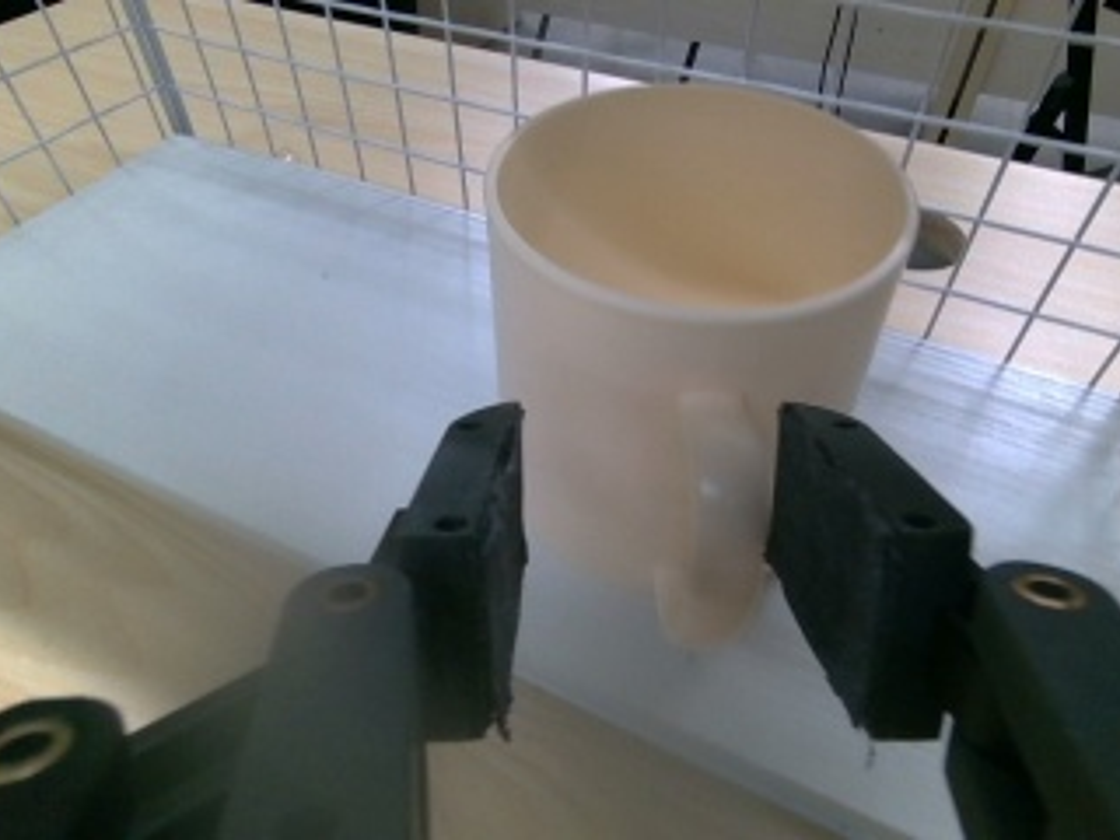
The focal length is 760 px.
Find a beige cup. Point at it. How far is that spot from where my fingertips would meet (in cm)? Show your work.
Where the fingertips would meet: at (643, 463), depth ~ 11.2 cm
Beige cup: at (705, 218), depth ~ 18.6 cm
Ahead = object depth - fingertip depth = 18.6 - 11.2 = 7.4 cm
Right of the fingertips ~ 2.1 cm
Down from the fingertips ~ -5.6 cm
Straight-line distance = sqrt(ahead**2 + right**2 + down**2) = sqrt(7.4**2 + 2.1**2 + (-5.6)**2) = 9.5 cm
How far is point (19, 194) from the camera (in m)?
0.344
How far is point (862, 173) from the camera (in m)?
0.156
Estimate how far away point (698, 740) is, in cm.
16.5
